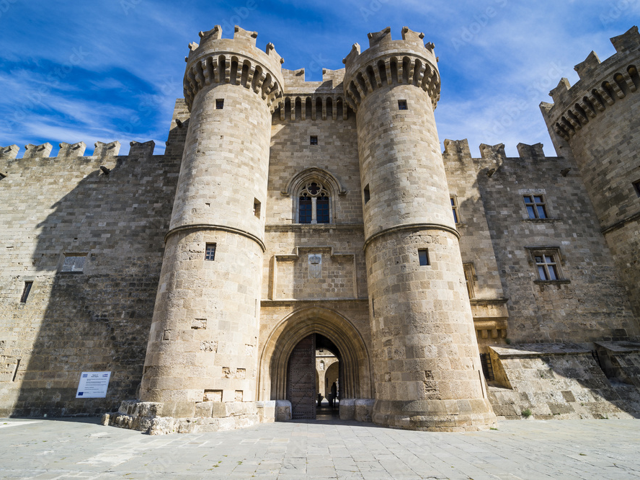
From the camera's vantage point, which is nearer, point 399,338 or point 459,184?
point 399,338

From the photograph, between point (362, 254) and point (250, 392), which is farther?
point (362, 254)

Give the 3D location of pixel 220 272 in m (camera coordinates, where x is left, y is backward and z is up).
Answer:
(2.89, -9.82, -0.93)

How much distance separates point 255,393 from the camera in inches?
404

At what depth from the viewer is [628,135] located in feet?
44.5

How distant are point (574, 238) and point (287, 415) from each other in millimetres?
13272

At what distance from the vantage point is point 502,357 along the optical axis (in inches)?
435

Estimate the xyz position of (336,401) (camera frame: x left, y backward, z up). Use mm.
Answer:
(-1201, -24329, -11721)

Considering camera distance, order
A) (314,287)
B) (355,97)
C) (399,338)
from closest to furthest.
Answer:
(399,338) < (314,287) < (355,97)

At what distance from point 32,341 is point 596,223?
73.8 ft

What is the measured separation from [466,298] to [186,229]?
8634 mm

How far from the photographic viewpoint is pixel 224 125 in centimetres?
1229

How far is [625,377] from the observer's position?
10.5 meters

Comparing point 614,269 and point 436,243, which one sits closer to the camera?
point 436,243

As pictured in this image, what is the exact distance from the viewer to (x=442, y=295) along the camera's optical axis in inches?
366

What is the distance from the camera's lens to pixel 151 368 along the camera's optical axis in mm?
8750

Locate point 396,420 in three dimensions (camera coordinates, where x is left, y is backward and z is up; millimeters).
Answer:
(-1930, -8367, -4517)

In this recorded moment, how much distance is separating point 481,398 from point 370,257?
4.97 meters

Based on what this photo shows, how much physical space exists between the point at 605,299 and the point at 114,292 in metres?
18.6

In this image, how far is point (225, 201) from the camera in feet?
35.6

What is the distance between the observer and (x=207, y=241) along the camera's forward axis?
33.4 feet

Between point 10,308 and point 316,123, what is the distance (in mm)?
13901

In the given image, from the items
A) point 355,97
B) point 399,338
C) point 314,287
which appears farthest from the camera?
point 355,97
